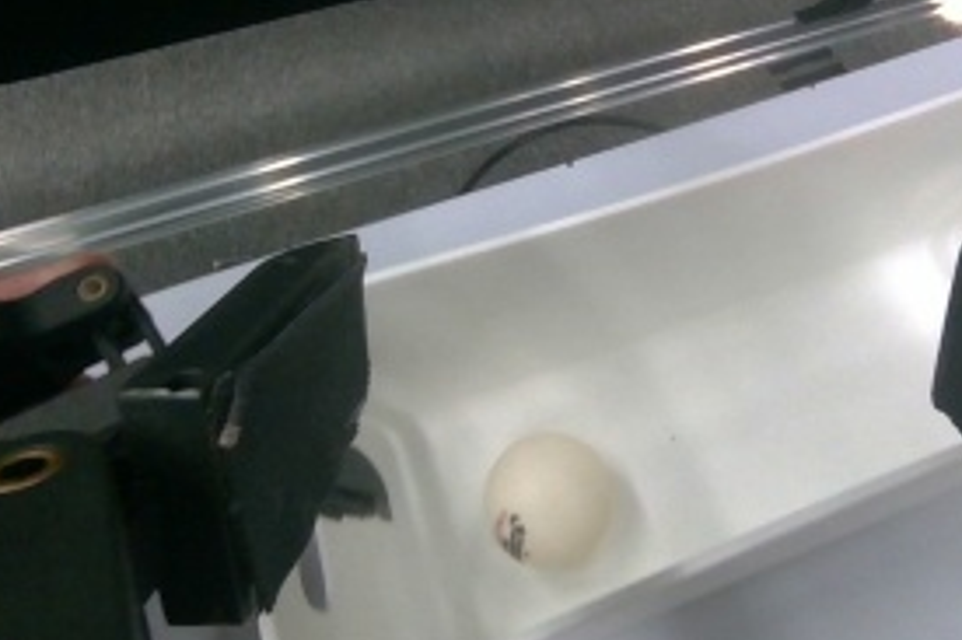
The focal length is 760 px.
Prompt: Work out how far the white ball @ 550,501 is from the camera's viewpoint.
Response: That's 257 mm.

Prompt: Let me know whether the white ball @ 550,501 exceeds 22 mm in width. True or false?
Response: True.

